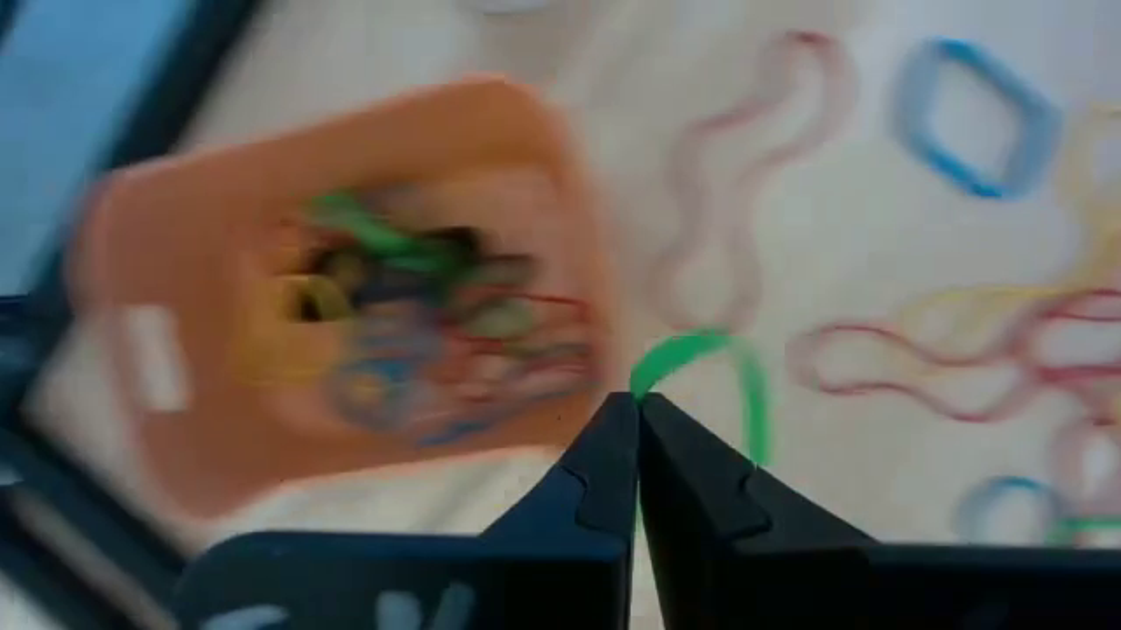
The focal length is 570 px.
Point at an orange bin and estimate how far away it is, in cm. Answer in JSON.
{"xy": [181, 252], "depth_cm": 25.9}
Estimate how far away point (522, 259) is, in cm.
27.3
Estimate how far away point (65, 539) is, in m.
0.314
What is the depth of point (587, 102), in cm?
26.5
